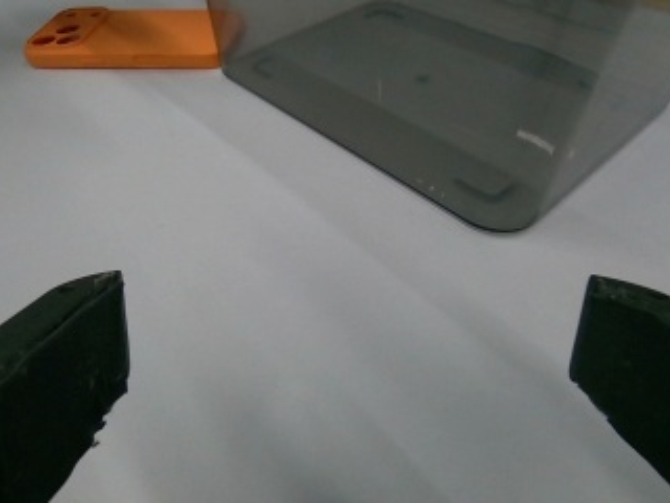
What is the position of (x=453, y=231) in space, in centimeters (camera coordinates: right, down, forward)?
(5.1, -0.9, 20.1)

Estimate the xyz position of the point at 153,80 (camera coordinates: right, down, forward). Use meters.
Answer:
(-0.122, -0.115, 0.298)

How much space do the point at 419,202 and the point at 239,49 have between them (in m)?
0.169

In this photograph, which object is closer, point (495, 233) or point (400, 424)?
point (400, 424)

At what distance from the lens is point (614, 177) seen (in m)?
0.224

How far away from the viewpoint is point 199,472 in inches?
5.33

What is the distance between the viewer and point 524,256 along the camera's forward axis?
0.191 metres

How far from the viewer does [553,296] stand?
7.03 inches

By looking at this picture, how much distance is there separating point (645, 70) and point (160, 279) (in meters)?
0.218

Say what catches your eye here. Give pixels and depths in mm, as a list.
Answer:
- case (120,38): 316 mm
- box (476,95): 271 mm

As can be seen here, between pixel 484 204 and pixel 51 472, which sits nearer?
pixel 51 472

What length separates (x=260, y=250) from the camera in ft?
0.639

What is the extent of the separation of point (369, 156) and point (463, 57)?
0.123 metres

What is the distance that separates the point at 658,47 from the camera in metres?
0.190

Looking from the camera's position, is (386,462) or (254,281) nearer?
(386,462)

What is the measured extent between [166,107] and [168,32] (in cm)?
8.5

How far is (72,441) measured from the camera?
0.066m

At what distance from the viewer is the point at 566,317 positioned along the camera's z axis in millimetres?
172
